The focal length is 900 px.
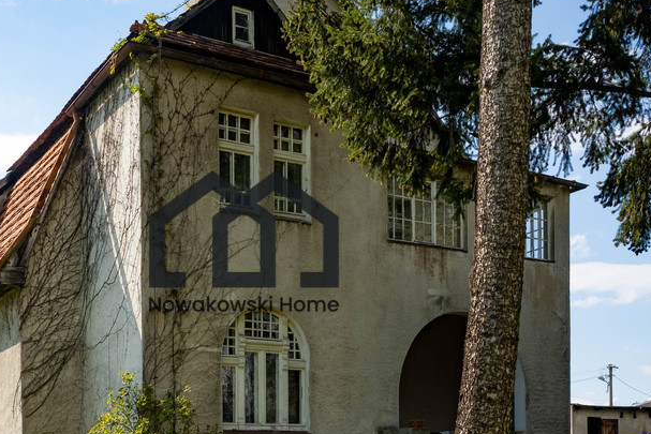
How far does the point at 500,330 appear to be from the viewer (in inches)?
345

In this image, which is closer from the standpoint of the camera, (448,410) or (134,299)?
(134,299)

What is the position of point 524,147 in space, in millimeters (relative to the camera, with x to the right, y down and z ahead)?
(1981, -692, 9251)

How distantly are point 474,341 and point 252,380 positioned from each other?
207 inches

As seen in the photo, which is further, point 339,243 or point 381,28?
point 339,243

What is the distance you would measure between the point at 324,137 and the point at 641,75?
475cm

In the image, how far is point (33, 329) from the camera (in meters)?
13.5

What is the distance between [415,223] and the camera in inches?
644

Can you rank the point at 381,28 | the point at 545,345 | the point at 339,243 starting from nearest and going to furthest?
the point at 381,28 → the point at 339,243 → the point at 545,345

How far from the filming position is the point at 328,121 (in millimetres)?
14248

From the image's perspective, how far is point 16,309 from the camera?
13.7 meters

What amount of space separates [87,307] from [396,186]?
5696mm

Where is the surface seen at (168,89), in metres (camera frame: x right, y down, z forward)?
(-2.28, -1.86, 13.03)

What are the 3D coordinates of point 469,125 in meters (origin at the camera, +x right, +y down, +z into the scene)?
(2.02, -1.29, 13.06)

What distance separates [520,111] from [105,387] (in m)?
7.31

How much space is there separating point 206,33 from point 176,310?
14.9ft

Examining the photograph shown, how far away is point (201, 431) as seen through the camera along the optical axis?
12.3m

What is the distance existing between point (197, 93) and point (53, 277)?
3681 mm

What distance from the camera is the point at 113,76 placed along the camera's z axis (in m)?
13.8

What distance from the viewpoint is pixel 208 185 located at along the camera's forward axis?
13.2m

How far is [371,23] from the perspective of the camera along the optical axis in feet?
40.6

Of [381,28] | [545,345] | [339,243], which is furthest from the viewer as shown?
[545,345]
